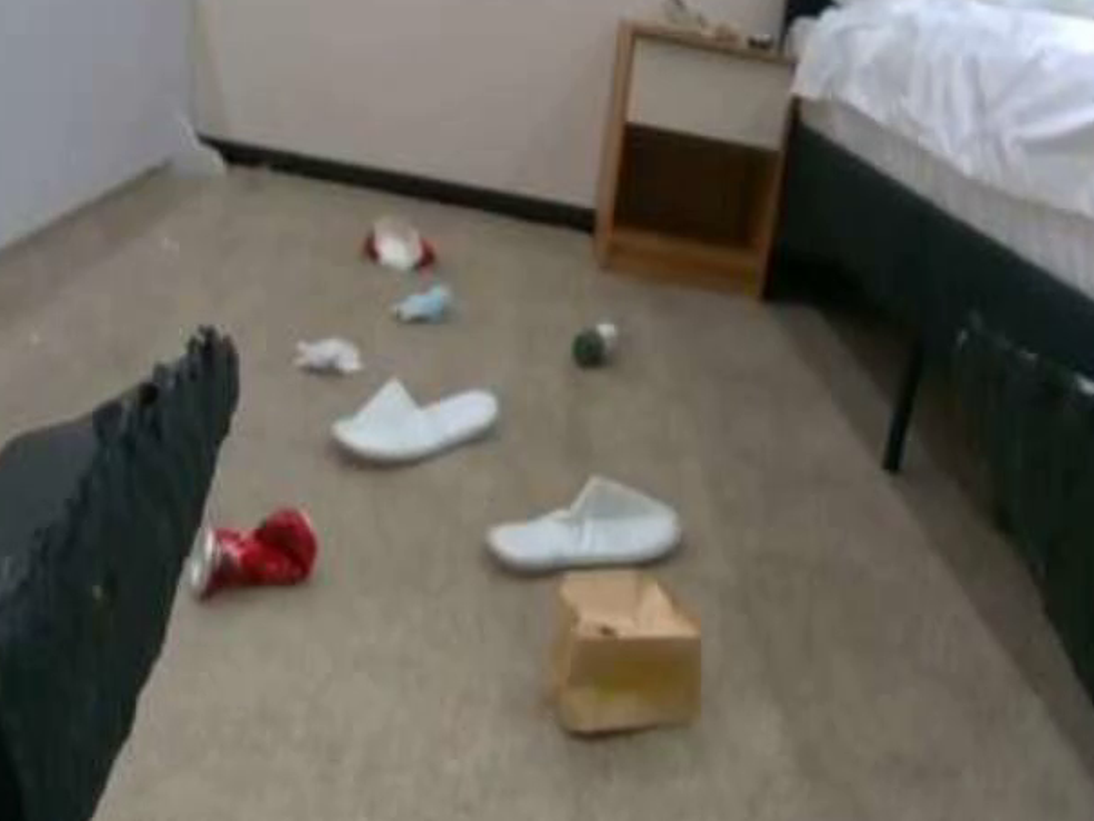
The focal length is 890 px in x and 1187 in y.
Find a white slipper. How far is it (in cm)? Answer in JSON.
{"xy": [614, 524], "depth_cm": 111.1}
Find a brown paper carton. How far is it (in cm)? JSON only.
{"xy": [627, 660], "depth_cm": 83.6}
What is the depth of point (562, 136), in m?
2.385
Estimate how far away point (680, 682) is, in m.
0.858
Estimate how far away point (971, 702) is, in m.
0.976
